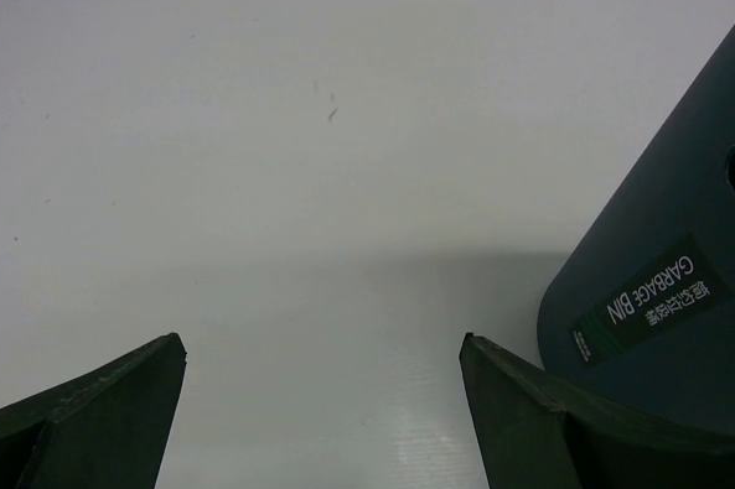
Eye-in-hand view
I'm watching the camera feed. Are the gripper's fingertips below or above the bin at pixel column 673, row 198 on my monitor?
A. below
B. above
A.
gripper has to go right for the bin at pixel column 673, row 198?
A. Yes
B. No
A.
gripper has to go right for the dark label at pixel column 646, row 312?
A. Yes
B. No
A.
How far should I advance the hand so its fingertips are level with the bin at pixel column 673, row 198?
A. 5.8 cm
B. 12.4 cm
A.
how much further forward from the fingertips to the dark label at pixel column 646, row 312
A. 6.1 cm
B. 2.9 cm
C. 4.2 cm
C.
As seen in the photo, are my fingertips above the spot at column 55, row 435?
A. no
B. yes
B.
